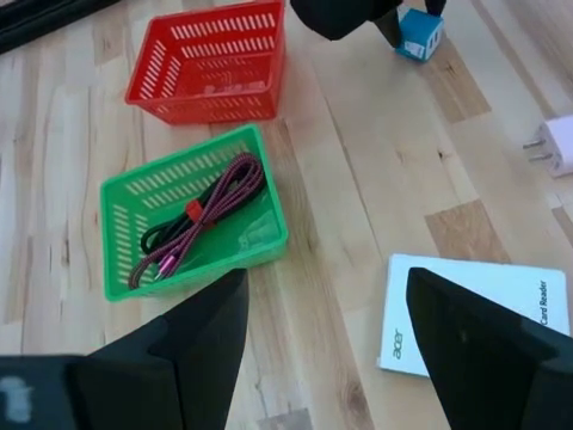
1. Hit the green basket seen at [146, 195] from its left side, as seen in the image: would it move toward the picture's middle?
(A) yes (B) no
A
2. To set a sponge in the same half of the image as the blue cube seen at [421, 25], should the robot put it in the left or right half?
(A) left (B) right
B
